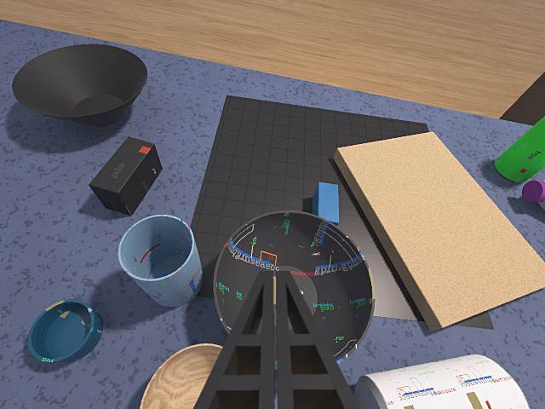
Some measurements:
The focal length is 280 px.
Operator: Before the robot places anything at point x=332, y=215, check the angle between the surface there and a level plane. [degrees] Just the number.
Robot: 0
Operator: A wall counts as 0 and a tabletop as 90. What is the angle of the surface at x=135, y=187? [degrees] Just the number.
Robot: 0
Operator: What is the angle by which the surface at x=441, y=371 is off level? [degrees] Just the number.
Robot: 53
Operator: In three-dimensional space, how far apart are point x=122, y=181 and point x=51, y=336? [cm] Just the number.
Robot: 16
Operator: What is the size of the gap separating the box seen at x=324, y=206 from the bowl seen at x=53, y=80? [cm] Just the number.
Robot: 27
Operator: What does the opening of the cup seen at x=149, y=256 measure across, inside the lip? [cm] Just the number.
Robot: 6
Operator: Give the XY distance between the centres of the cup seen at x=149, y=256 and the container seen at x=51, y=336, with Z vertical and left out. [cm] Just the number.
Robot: 10
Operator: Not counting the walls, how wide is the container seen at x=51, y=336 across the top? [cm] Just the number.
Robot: 5
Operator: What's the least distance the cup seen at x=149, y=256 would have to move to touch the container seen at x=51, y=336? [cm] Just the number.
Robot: 5
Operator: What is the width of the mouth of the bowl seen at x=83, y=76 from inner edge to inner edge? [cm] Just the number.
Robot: 16
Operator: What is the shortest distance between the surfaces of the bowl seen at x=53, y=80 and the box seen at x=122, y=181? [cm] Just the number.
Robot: 4
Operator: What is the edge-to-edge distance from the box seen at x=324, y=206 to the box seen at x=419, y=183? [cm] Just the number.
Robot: 4
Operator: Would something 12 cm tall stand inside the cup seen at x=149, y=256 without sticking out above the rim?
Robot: no
